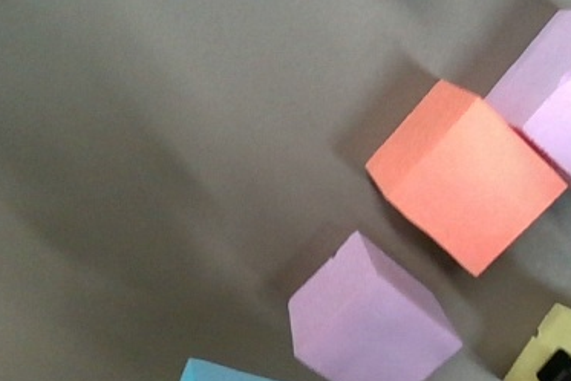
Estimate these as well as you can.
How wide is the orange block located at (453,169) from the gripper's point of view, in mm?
Roughly 81 millimeters
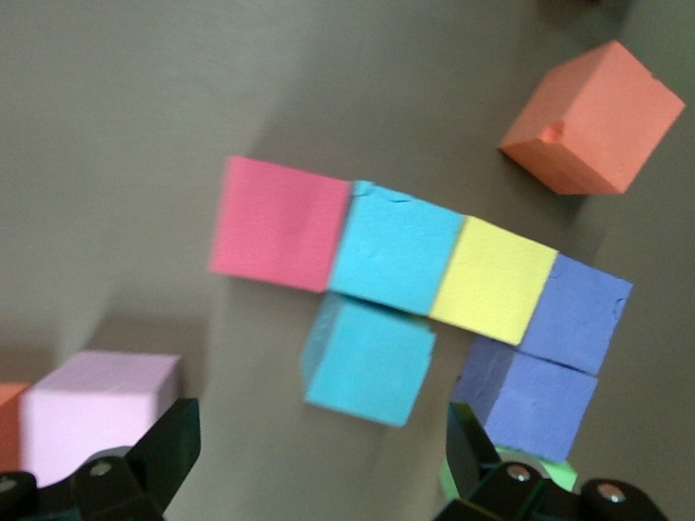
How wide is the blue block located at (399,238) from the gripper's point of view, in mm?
Roughly 59 millimeters
